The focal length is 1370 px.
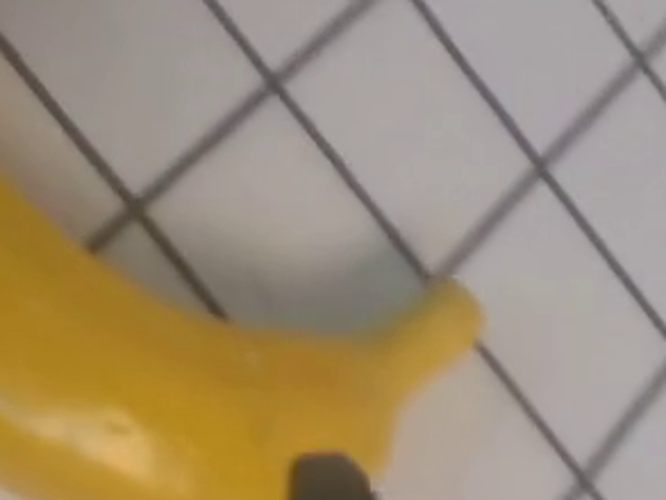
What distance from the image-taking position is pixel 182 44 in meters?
0.27

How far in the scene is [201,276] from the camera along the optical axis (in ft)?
0.83

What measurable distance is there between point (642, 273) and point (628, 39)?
55 mm

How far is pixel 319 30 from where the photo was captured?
0.28m

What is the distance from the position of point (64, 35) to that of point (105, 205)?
0.03 m

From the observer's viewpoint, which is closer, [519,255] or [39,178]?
[39,178]

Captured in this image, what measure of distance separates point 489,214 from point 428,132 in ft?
0.07

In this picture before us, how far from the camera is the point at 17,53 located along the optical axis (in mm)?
248

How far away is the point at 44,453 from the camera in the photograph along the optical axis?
198mm

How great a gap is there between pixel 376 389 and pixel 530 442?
0.06m

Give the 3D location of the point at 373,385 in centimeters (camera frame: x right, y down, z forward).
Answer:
(0.7, 2.3, 23.5)

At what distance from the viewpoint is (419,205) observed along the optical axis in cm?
28.3

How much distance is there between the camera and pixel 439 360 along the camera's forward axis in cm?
25.3

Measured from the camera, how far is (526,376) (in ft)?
0.94

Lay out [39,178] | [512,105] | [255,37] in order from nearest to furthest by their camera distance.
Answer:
[39,178]
[255,37]
[512,105]

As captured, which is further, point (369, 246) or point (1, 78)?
point (369, 246)

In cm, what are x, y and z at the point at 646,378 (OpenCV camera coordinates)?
(6.6, 2.8, 30.1)

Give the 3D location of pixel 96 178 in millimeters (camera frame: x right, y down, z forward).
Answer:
(-43, -13, 249)

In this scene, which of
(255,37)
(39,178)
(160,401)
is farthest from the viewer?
(255,37)

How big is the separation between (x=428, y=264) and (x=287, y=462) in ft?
0.25

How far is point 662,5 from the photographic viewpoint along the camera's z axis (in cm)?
33.2

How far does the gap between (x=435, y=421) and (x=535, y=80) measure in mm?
82

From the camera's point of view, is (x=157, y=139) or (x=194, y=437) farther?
(x=157, y=139)
